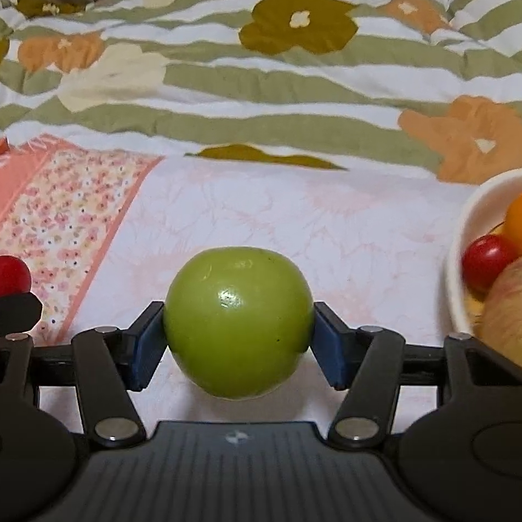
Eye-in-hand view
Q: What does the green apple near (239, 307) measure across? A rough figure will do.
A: About 0.05 m.
